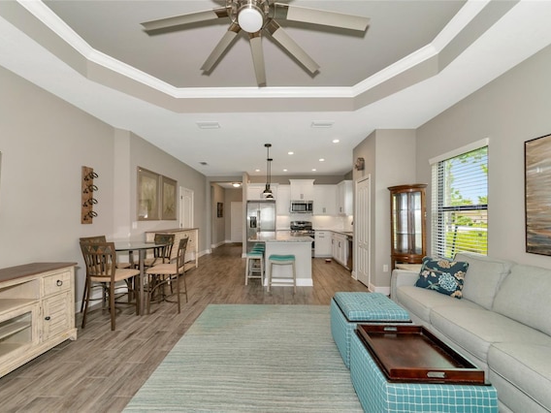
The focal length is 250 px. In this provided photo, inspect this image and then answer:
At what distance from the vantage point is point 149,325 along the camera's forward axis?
307 cm

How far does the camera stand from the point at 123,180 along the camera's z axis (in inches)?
171

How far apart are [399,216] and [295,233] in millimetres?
3739

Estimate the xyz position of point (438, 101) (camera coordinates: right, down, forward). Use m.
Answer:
(2.12, -1.37, 3.32)

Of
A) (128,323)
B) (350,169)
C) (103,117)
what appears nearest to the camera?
(128,323)

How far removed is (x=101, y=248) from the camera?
2.96 m

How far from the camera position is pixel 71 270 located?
2.63 m

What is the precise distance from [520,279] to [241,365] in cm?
248

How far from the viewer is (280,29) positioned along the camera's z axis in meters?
1.74

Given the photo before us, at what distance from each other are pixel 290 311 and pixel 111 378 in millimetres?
2106

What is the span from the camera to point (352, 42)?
2.62 metres

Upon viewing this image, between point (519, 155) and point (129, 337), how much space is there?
14.4 feet

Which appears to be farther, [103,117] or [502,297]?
[103,117]

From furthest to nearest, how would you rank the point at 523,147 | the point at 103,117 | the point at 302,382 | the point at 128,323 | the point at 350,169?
1. the point at 350,169
2. the point at 103,117
3. the point at 128,323
4. the point at 523,147
5. the point at 302,382

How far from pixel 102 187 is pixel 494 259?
5215 millimetres

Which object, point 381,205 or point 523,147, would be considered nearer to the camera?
point 523,147

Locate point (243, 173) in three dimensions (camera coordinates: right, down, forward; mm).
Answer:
(-1098, -1127, 8518)

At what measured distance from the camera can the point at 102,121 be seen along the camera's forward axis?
13.0ft

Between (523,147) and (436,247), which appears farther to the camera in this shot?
(436,247)

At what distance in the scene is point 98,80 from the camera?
2.87 m

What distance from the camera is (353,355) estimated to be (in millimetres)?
1873

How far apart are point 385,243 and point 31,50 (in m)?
5.01

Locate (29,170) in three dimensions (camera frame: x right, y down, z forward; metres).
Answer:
(-2.72, -0.40, 2.78)
